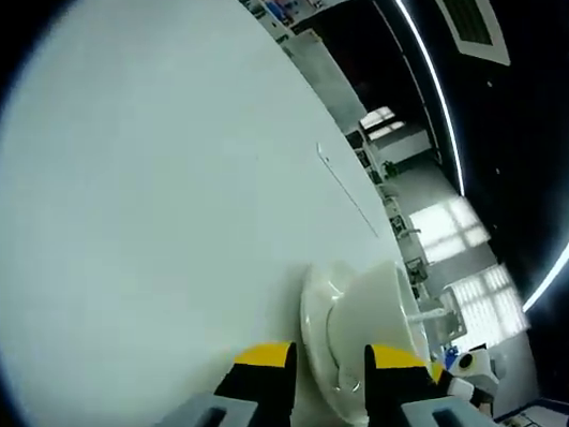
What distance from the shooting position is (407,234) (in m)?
4.20

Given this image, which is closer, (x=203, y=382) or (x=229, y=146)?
(x=203, y=382)

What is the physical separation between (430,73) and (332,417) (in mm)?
4789

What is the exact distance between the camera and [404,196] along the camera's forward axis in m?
5.46

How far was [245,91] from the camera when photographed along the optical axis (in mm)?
242

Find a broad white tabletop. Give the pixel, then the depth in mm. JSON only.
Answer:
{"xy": [158, 181], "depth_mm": 101}

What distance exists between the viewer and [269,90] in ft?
1.05

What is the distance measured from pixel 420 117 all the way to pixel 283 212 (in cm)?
619.8

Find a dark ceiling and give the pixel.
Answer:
[522,128]

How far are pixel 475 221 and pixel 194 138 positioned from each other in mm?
5691

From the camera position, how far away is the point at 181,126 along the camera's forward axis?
0.430ft

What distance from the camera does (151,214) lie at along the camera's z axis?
3.61 inches

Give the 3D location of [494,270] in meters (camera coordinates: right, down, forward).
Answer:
(4.166, 1.031, 2.970)

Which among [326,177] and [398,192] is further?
[398,192]

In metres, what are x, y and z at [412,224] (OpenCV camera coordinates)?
(3.052, 0.215, 4.843)

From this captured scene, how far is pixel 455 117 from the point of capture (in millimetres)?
2912

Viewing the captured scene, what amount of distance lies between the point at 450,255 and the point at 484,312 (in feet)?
5.00

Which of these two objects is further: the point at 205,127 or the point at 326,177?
the point at 326,177

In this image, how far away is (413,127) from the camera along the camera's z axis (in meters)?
5.03
